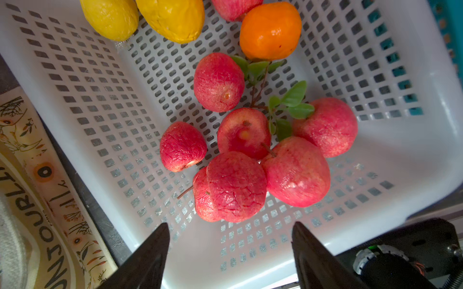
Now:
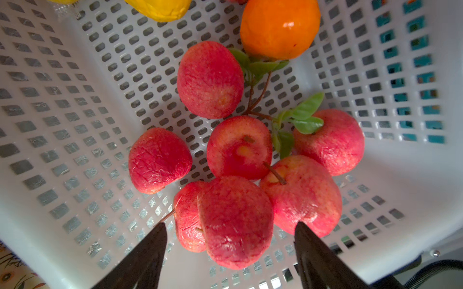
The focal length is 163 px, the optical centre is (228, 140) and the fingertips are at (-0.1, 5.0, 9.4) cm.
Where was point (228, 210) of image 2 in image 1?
[225, 170]
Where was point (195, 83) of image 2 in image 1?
[204, 83]
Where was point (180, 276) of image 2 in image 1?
[196, 240]
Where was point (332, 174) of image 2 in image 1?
[326, 153]
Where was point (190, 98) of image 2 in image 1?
[202, 95]
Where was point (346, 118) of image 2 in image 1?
[336, 103]
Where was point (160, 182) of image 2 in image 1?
[181, 160]
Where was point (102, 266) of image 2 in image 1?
[146, 225]
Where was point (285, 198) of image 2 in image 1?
[275, 167]
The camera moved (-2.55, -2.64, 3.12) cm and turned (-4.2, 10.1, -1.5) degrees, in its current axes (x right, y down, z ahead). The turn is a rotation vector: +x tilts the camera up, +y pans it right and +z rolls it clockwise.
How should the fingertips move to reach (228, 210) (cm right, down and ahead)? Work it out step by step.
Same point in image 1: (225, 170)
Lens distortion: small
Without the rotation = (225, 170) rotated by (4.2, -10.1, 1.5) degrees = (195, 158)
Shift in y = 158 - 210 = -52 px
Pixels from centre = 158 - 140 = 18 px
Depth = (focal length · move down - pixels from centre · move ahead) / shift = (163 · (-2.64) - 18 · 3.12) / (-52) = (-430.32 - 56.16) / (-52) = -486.48 / (-52) = 9.4 cm
Right of the camera ≈ 0.0 cm
Down from the camera ≈ 3.8 cm
Offset = (right, down, depth) - fingertips = (0.0, 3.8, 9.4) - (-0.1, 5.0, 9.4) = (0.1, -1.2, 0.0) cm
Would the fingertips close on that exact spot? maybe
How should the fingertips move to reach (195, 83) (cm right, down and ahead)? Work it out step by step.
Same point in image 1: (204, 83)
Lens distortion: small
Without the rotation = (204, 83) rotated by (4.2, -10.1, 1.5) degrees = (174, 65)
Shift in x = 174 - 195 = -21 px
Pixels from centre = 174 - 228 = -54 px
Depth = (focal length · move right - pixels from centre · move ahead) / shift = (163 · (-2.55) - (-54) · 3.12) / (-21) = (-415.65 - (-168.48)) / (-21) = -247.17 / (-21) = 11.8 cm
Right of the camera ≈ -2.4 cm
Down from the camera ≈ -3.8 cm
Offset = (right, down, depth) - fingertips = (-2.4, -3.8, 11.8) - (-0.1, 5.0, 9.4) = (-2.3, -8.8, 2.4) cm
Would the fingertips close on that exact spot? no
